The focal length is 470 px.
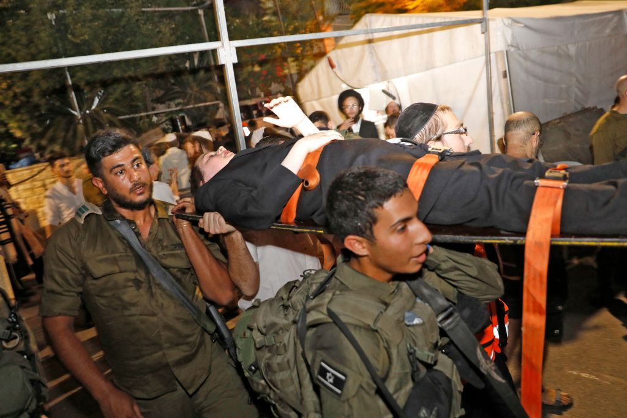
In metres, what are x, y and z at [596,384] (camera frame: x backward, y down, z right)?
(-3.54, 1.32, 2.12)

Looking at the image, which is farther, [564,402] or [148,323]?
[564,402]

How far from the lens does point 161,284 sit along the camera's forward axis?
2.49m

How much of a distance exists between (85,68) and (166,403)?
6479 millimetres

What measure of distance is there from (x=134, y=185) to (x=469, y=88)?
192 inches

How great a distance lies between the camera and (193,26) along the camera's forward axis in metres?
7.73

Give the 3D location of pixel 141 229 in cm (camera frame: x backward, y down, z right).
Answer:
(-260, 11, -95)

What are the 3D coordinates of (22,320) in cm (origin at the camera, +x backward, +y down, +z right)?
(-240, 57, -148)

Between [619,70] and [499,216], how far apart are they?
6.59m

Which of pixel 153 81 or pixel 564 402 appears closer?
pixel 564 402

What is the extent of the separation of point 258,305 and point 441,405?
94 cm

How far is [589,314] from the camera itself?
14.5 ft

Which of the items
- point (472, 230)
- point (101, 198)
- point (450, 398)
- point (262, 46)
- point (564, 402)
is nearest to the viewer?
point (450, 398)

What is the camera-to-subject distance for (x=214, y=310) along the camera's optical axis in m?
2.69

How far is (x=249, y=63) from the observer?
7027 mm

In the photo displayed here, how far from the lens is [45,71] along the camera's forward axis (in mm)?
7191

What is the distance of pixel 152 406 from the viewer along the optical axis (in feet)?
8.09

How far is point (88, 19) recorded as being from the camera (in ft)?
22.4

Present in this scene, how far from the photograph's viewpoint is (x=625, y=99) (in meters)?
4.62

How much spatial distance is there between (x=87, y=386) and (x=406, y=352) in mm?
1660

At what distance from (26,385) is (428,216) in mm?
1873

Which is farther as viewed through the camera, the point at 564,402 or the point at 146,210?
the point at 564,402

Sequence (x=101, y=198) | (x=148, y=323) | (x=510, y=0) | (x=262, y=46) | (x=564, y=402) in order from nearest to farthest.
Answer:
1. (x=148, y=323)
2. (x=564, y=402)
3. (x=101, y=198)
4. (x=262, y=46)
5. (x=510, y=0)
